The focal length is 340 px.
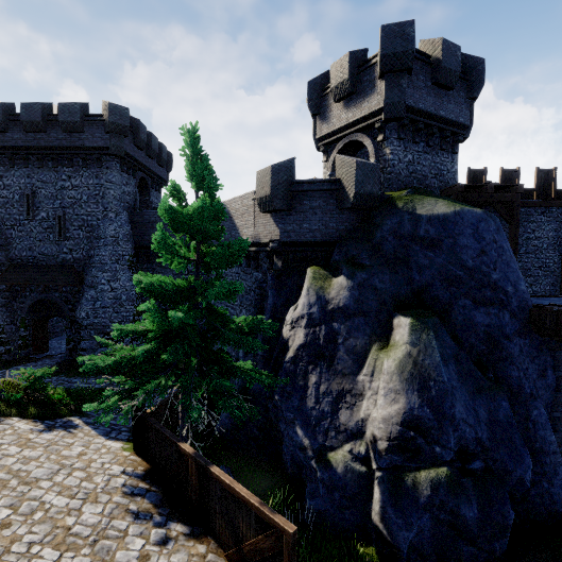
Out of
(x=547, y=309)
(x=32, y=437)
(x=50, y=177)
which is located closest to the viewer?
(x=32, y=437)

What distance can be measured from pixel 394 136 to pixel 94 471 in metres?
16.4

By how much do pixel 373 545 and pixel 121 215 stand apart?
74.1 ft

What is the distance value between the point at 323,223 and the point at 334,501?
32.0ft

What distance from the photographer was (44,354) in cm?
2398

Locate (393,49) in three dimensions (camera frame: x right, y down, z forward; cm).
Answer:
(462, -956, 1402)

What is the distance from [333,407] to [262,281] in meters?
7.59

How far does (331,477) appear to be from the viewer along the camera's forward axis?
401 inches

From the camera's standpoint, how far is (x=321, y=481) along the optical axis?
403 inches

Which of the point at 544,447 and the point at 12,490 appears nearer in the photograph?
the point at 12,490

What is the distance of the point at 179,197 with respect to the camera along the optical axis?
36.1ft

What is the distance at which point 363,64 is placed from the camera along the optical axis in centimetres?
1585

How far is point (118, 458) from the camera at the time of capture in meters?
9.53

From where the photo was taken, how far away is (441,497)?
8.98 m

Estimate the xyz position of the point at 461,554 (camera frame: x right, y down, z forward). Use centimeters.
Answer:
(447, 678, 880)

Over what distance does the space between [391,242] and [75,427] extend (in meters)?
12.8

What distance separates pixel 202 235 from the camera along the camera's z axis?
10.8 metres

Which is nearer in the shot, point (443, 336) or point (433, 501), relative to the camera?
point (433, 501)

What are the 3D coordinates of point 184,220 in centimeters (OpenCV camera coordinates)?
(-299, -187, 1031)

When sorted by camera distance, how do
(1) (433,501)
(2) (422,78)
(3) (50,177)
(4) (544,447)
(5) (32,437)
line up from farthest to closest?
(3) (50,177) → (2) (422,78) → (4) (544,447) → (5) (32,437) → (1) (433,501)

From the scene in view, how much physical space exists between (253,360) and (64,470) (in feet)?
25.8

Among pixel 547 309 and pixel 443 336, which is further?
pixel 547 309

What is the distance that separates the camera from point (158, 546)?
23.1ft
